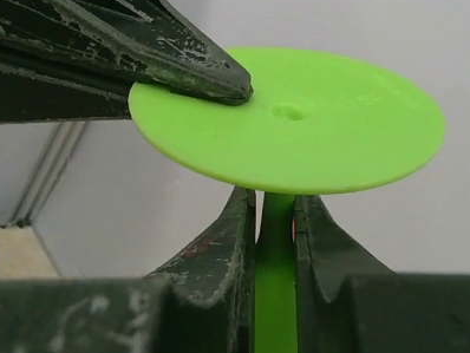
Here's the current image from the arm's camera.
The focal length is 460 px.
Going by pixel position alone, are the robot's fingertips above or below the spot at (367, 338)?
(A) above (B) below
A
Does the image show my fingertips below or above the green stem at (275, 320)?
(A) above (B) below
A
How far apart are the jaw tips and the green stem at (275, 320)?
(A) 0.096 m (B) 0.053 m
B
